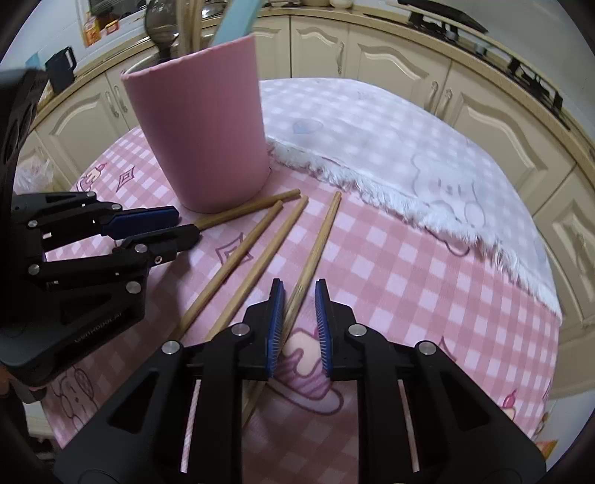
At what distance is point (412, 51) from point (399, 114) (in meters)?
0.48

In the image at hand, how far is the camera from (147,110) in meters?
0.08

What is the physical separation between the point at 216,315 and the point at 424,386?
0.11 m

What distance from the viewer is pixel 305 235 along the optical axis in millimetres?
149

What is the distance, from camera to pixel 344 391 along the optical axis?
97 mm

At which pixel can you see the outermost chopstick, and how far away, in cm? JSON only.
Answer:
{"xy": [316, 245], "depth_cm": 14.3}

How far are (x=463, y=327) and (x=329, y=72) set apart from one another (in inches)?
39.44

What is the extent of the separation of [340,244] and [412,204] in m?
0.07

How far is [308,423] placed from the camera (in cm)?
8.8

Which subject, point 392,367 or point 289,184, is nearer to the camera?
point 392,367

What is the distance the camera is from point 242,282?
0.431 feet

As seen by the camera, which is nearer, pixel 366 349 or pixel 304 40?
pixel 366 349

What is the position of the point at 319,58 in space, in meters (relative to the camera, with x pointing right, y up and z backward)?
(0.084, 0.742, -0.794)

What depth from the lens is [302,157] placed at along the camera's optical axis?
182 millimetres

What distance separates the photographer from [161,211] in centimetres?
14.0

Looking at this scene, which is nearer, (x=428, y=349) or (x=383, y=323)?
(x=428, y=349)

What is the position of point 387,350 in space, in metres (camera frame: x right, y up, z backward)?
(0.030, -0.042, -0.068)

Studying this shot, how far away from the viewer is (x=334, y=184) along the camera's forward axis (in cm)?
17.0
